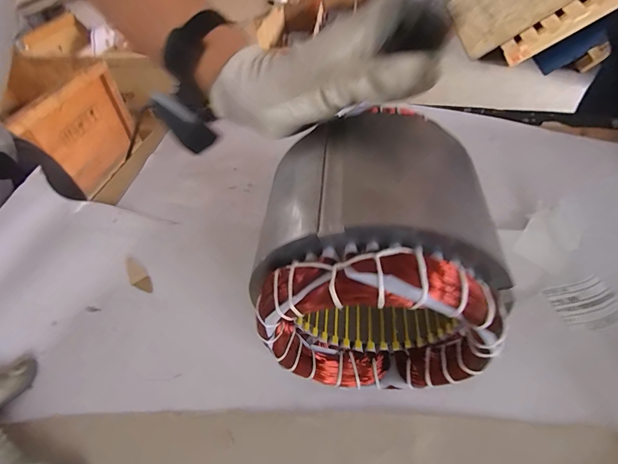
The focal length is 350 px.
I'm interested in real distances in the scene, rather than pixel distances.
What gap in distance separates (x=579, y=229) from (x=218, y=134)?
1.128 ft

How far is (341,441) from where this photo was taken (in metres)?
0.244

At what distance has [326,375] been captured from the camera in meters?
0.250

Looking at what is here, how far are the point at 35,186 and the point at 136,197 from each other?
101mm

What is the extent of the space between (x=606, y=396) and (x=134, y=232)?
0.428 meters

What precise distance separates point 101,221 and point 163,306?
136 mm

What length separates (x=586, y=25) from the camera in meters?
2.177

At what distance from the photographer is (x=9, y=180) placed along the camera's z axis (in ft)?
1.086

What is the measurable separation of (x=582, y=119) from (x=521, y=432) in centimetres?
38.5

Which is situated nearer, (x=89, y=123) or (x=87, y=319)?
(x=87, y=319)

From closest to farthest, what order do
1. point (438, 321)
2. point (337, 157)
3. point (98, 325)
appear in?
point (337, 157) → point (438, 321) → point (98, 325)

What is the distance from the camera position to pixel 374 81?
0.204 m

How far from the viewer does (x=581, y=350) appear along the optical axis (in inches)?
11.11

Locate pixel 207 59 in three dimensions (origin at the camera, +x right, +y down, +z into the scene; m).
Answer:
(-0.075, -0.125, 0.250)

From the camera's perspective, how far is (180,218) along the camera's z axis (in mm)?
396

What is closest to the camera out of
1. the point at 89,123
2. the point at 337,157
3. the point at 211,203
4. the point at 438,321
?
the point at 337,157

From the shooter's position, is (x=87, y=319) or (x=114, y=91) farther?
(x=114, y=91)

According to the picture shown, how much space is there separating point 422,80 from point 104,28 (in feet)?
7.119

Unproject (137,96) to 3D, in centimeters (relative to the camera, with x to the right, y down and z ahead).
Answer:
(-102.0, -80.2, 199.9)

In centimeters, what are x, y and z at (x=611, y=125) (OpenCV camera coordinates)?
(35.7, -12.7, 44.7)

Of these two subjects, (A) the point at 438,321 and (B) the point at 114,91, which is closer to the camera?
(A) the point at 438,321

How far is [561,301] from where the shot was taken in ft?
1.016

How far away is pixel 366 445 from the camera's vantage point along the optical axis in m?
0.242
